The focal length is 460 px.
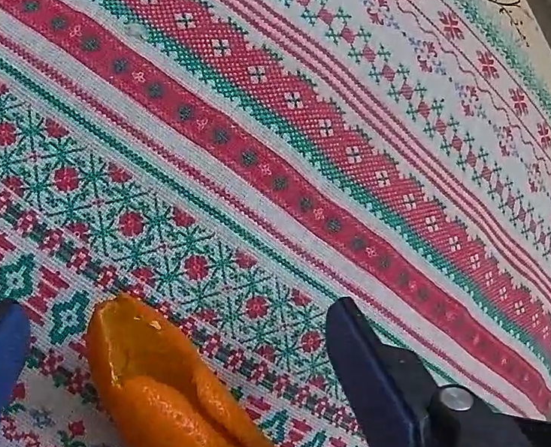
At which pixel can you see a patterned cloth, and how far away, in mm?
(107, 36), 118 mm

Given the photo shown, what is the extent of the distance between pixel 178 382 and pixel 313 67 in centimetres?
10.6

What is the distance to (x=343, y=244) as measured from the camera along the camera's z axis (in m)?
0.145

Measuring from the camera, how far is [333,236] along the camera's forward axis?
144 mm

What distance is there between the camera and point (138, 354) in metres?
0.101

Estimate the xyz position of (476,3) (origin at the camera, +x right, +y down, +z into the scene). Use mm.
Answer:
(110, -109, 206)

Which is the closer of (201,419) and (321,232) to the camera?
(201,419)

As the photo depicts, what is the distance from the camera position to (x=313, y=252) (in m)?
0.140

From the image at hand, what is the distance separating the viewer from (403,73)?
0.169m

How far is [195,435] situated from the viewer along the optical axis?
3.89 inches

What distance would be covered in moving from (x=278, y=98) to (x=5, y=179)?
0.084 meters

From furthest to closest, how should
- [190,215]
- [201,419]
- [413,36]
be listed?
[413,36] > [190,215] > [201,419]

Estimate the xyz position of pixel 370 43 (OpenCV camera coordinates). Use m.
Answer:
(0.038, -0.066, 0.162)

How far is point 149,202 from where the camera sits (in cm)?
11.9

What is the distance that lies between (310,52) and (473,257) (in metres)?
0.102

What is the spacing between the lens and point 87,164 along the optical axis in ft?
0.368

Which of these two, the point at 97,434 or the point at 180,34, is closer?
the point at 97,434

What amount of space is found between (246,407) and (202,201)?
0.197ft
